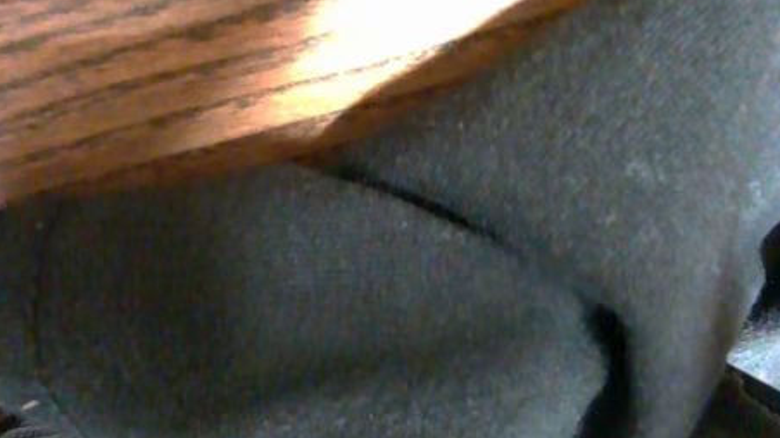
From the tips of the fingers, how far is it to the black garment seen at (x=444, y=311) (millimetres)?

~28 mm.

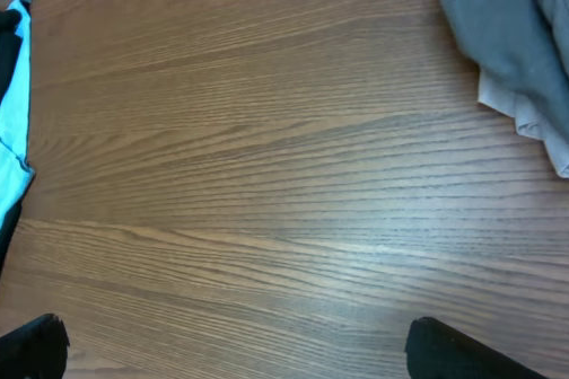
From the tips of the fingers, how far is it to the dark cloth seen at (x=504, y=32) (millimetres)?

~273 mm.

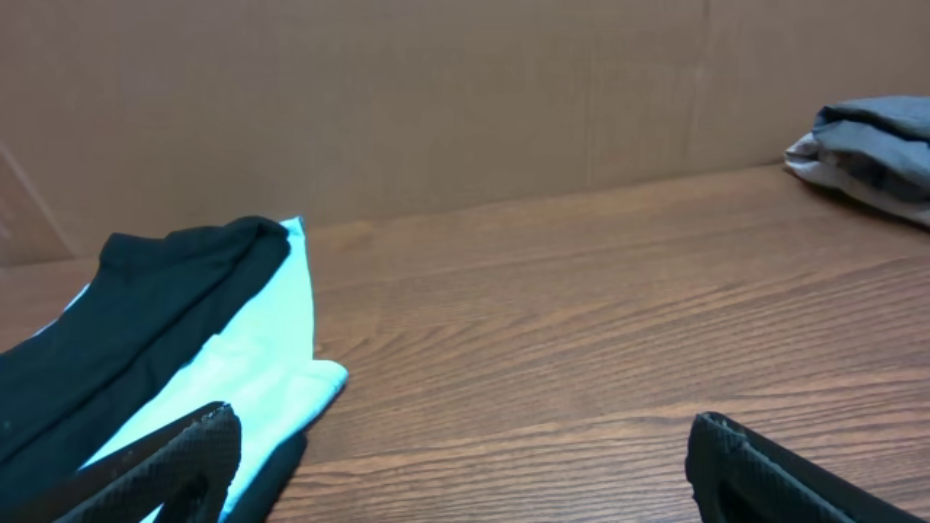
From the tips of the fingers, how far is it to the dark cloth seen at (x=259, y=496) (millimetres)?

~233 mm.

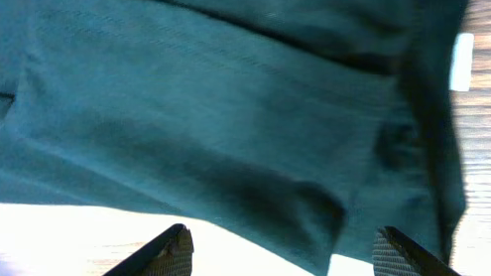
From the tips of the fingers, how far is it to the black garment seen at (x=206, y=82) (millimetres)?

~100 mm.

